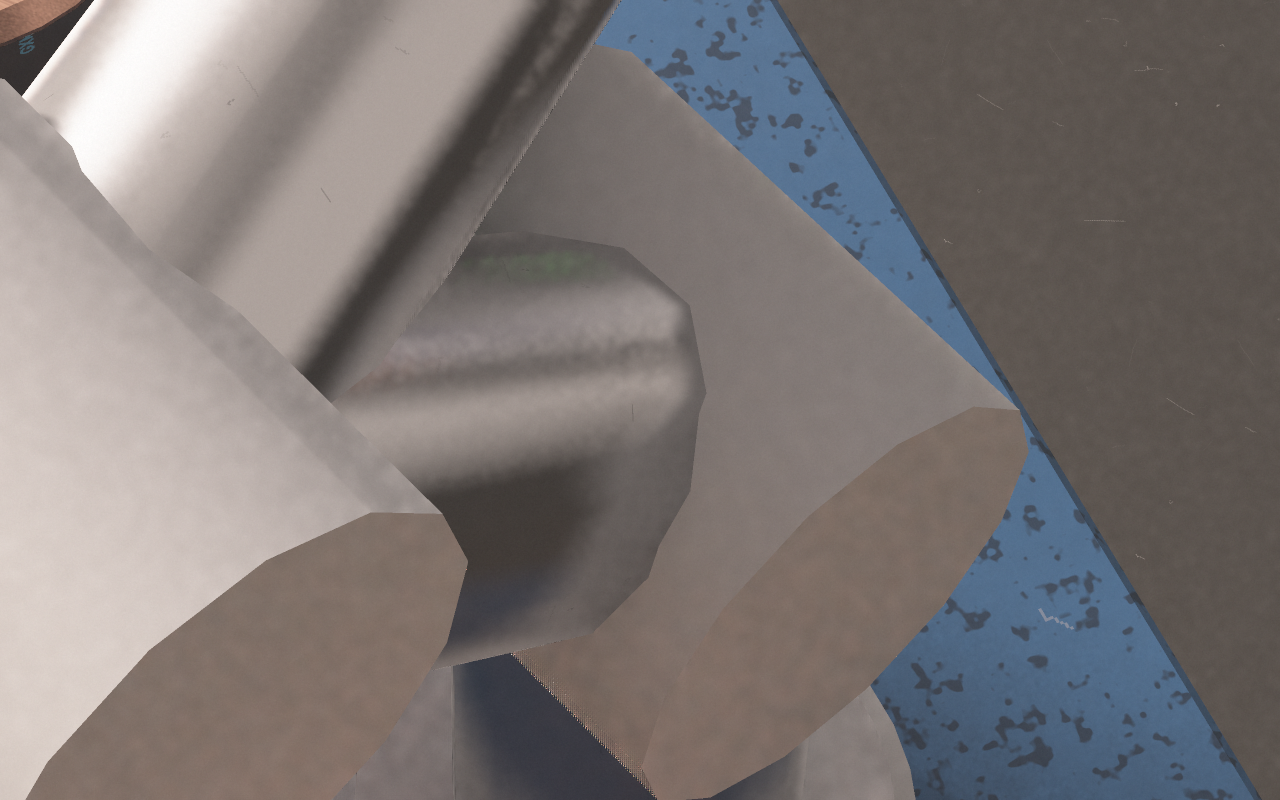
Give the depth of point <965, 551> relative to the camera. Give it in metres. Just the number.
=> 0.717
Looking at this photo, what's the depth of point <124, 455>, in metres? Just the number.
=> 0.552
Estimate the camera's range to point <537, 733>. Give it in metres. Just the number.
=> 0.741
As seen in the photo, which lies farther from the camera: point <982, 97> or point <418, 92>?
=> point <982, 97>
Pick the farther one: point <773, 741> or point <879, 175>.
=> point <879, 175>
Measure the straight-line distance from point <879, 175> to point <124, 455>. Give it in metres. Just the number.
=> 0.390
